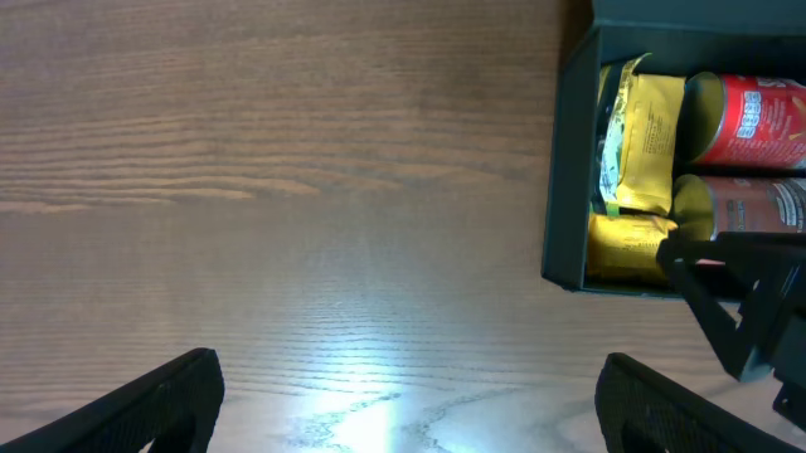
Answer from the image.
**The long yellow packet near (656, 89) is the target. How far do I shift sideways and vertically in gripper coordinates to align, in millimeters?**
195 mm right, 29 mm up

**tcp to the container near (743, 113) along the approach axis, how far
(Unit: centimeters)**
21.2 cm

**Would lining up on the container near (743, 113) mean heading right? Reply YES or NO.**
YES

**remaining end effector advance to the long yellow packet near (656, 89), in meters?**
0.260 m

